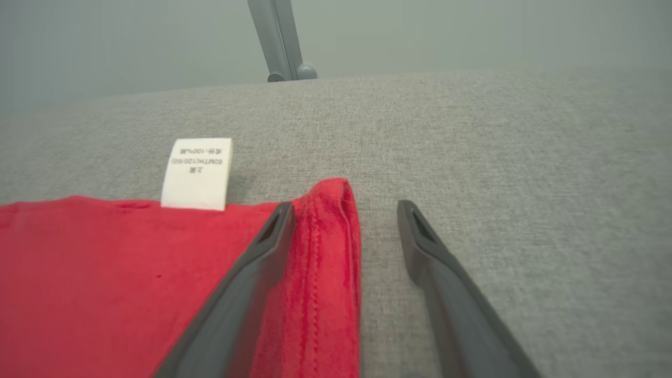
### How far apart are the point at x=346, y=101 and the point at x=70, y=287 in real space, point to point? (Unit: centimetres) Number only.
17.0

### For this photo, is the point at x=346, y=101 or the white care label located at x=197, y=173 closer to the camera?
white care label located at x=197, y=173

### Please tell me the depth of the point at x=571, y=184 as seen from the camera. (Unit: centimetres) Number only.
11.4

